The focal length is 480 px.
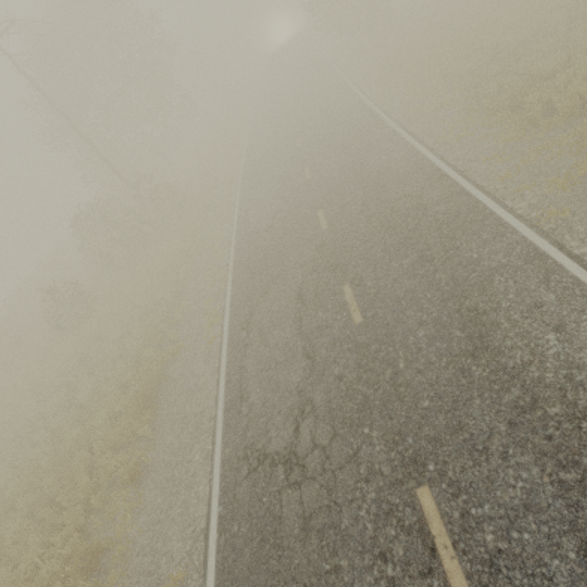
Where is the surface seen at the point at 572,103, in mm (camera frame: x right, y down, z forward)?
(6735, -4567, 12031)

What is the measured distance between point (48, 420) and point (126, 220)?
1369cm

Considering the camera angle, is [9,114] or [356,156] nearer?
[356,156]

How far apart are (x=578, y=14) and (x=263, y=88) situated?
34.1 m

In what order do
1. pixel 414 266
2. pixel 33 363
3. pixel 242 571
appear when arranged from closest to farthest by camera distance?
pixel 242 571
pixel 414 266
pixel 33 363

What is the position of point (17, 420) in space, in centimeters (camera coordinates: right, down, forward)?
(-1011, 465, 1691)

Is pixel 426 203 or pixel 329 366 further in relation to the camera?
pixel 426 203

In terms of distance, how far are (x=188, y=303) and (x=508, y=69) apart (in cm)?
1312

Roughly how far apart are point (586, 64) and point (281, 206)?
9.93 meters

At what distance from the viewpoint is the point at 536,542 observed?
518 centimetres

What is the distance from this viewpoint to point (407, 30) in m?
28.1

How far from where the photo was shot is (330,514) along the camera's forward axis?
6830 millimetres

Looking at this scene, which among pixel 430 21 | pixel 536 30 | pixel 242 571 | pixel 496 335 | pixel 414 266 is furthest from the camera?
pixel 430 21

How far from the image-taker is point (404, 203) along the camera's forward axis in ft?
42.3

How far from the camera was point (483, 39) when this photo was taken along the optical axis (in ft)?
63.6

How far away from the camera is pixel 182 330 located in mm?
15283

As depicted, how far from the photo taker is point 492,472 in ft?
19.8

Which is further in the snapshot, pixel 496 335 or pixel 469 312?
pixel 469 312

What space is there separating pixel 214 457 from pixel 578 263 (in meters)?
7.48

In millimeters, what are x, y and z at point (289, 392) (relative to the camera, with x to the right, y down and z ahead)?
(-107, 1992, 9518)

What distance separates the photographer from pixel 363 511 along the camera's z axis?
657 centimetres

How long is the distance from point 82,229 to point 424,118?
18.4 m
